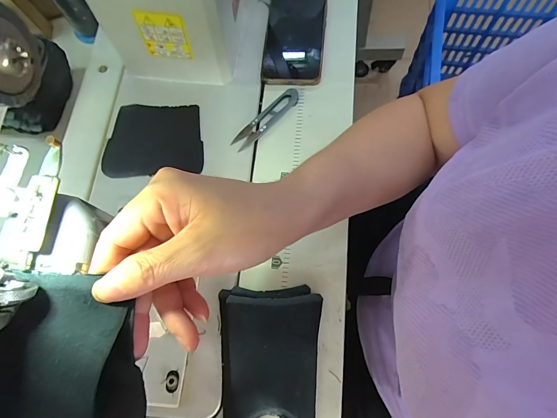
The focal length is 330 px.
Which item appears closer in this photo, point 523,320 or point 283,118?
point 523,320

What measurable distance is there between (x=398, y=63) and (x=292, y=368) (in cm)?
121.7

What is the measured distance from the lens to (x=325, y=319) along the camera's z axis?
0.330 metres

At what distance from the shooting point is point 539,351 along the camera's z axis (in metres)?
0.160

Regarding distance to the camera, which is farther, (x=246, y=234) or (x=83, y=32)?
(x=83, y=32)

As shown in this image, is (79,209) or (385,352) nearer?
(79,209)

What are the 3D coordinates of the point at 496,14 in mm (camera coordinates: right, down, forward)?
(482, -430, 722)

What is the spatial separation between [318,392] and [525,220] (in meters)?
0.236

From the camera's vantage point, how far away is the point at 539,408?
14.6cm

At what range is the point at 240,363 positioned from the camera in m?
0.317

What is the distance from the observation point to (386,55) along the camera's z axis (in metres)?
1.167

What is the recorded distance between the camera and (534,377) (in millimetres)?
154

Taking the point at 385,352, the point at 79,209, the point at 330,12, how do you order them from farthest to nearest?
the point at 330,12, the point at 385,352, the point at 79,209

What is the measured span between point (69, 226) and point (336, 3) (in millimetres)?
424

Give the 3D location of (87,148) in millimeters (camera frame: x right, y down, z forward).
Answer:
(-227, -72, 386)

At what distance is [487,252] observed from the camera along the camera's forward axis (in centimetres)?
18.6

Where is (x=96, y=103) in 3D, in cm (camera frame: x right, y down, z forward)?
(-22.7, -13.1, 40.6)

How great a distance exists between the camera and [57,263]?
0.176m

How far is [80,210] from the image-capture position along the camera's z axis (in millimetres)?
187

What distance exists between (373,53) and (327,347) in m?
1.120

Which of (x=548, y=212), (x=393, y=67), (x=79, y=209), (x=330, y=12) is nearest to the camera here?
(x=548, y=212)

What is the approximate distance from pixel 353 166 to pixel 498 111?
10.4 cm

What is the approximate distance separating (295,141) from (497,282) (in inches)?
10.45
